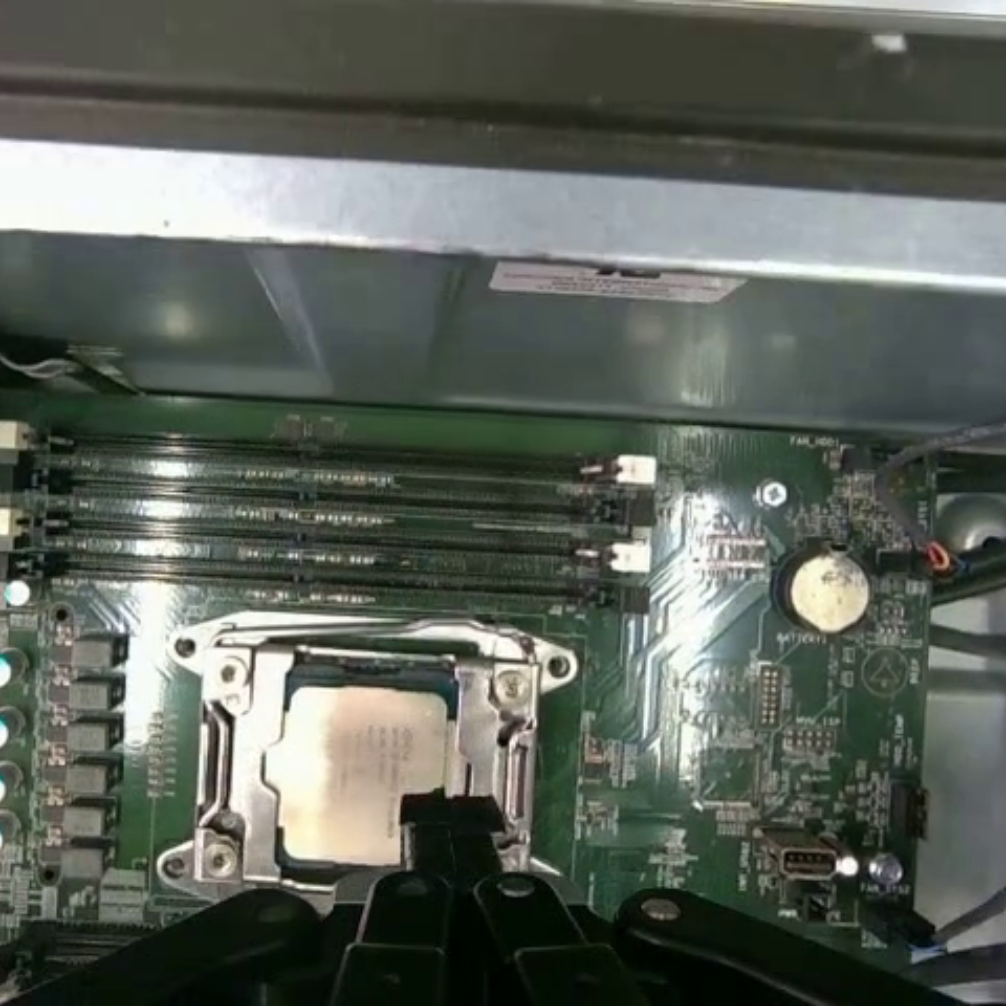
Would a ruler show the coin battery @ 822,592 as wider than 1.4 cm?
Yes.

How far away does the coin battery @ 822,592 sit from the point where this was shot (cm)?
Around 20.9 cm.

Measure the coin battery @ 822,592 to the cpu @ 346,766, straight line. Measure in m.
Just about 0.128 m.

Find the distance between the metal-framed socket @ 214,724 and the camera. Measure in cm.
Looks like 20.8 cm.

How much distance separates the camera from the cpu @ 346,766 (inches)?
Approximately 8.1 in.

